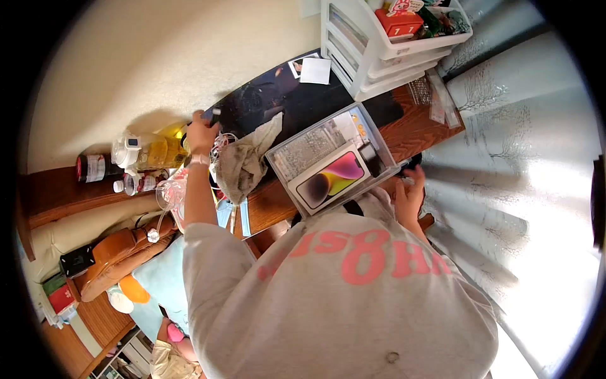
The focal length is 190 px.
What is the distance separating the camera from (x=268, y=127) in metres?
0.47

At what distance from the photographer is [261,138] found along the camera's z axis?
0.48 metres

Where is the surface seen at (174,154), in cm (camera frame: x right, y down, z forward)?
(-40.4, -13.9, 44.8)

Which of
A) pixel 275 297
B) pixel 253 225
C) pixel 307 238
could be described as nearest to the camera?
pixel 275 297

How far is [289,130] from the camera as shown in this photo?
490 millimetres

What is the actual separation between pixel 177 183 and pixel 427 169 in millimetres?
1346

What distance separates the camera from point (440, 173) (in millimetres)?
973

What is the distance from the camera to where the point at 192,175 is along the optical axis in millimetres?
345

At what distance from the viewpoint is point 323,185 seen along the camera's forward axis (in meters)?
0.45

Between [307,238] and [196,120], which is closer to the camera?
[307,238]

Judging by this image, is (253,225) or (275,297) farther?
(253,225)

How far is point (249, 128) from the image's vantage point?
0.48 m

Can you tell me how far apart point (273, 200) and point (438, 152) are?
3.033 ft

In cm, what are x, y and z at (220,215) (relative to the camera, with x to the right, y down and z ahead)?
(-26.8, 3.8, 52.2)

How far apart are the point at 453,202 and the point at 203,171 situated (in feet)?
3.92

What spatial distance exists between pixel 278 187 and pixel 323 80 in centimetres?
31.8

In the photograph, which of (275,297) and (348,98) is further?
(348,98)

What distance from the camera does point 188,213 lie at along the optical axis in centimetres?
33.0

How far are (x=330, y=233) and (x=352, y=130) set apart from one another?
0.892 feet

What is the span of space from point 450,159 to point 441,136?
0.45 meters

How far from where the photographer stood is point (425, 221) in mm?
1260

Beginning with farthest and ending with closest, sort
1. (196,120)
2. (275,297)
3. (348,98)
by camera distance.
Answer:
(348,98)
(196,120)
(275,297)

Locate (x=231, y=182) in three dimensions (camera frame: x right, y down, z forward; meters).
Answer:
(-0.194, -0.047, 0.436)
